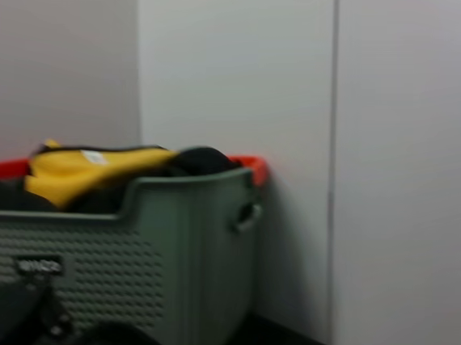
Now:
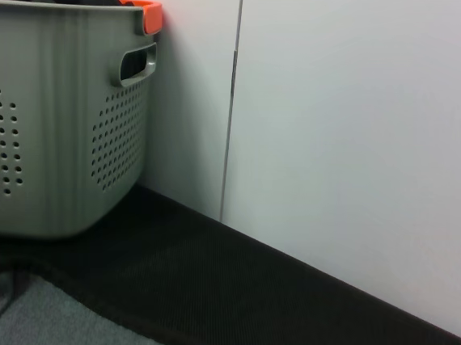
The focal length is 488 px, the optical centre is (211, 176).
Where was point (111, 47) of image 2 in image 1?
[229, 202]
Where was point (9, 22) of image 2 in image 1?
[158, 194]
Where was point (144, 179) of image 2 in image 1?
[255, 307]
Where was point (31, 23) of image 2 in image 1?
[174, 193]
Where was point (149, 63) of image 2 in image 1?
[256, 207]
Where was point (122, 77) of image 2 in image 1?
[237, 223]
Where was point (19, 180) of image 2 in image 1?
[160, 315]
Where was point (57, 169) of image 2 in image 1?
[189, 304]
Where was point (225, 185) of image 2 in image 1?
[330, 312]
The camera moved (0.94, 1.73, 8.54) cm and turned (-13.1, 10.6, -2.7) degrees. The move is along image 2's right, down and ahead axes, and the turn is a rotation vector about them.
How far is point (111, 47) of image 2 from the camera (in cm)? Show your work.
Match in image 1: (229, 202)
Lens distortion: small
Without the rotation = (229, 202) rotated by (13.1, -10.6, 2.7) degrees = (139, 88)
Shift in y = 88 − 47 = 41 px
Pixels from centre = 88 − 176 = -88 px
Depth = (focal length × move down − pixels from centre × move ahead) ÷ shift = (488 × 1.73 − (-88) × 8.54) ÷ 41 = (844.24 − (-751.52)) ÷ 41 = 1595.76 ÷ 41 = 38.9 cm
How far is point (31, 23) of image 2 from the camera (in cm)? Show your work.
Match in image 1: (174, 193)
Lens distortion: small
Without the rotation = (174, 193) rotated by (13.1, -10.6, 2.7) degrees = (81, 75)
Shift in y = 75 − 23 = 52 px
Pixels from centre = 75 − 176 = -101 px
Depth = (focal length × move down − pixels from centre × move ahead) ÷ shift = (488 × 1.73 − (-101) × 8.54) ÷ 52 = (844.24 − (-862.54)) ÷ 52 = 1706.78 ÷ 52 = 32.8 cm
